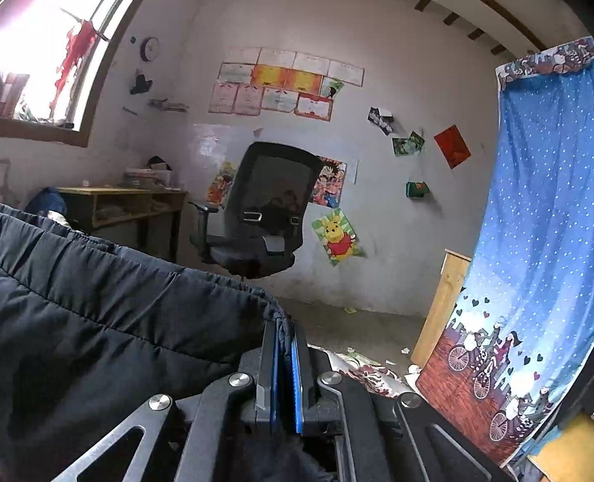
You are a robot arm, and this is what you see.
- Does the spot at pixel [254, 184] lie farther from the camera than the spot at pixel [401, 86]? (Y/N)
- N
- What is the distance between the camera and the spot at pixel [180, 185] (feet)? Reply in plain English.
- Approximately 5.9 ft.
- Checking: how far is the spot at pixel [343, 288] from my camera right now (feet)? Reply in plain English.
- It's roughly 6.6 ft from the lens.
